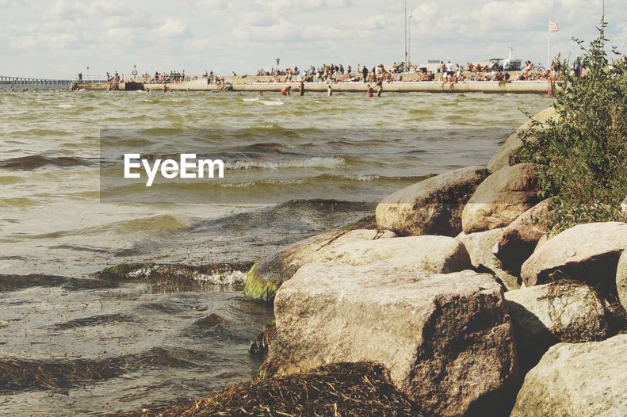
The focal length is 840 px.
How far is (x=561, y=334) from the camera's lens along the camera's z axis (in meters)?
6.14

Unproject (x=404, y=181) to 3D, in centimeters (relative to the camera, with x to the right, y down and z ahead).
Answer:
(209, -64, 1948)

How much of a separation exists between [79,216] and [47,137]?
1751cm

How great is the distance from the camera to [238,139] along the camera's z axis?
30913 mm

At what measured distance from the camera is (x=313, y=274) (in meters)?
6.49

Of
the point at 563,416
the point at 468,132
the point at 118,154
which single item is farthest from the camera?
the point at 468,132

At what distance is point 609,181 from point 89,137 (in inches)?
1026

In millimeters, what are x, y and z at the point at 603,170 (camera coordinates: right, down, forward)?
(2977, -403, 8859)

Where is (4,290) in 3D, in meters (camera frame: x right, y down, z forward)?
(-3.63, 0.97, 9.67)

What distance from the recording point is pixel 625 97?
9061 millimetres

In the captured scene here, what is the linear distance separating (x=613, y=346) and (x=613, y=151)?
3.88 metres

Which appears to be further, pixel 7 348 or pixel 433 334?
pixel 7 348

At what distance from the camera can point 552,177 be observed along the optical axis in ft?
30.6

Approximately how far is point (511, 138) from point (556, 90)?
2.41 m

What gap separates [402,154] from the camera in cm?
2576

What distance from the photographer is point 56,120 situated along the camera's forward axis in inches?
1674

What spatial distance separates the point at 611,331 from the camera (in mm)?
6153

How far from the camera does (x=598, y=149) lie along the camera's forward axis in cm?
903

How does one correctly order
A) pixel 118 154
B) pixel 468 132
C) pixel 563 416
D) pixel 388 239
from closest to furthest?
pixel 563 416 < pixel 388 239 < pixel 118 154 < pixel 468 132

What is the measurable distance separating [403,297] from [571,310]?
1.36 metres

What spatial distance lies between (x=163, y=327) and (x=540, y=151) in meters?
5.09

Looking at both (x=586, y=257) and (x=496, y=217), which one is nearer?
(x=586, y=257)

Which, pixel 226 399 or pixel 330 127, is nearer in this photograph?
pixel 226 399
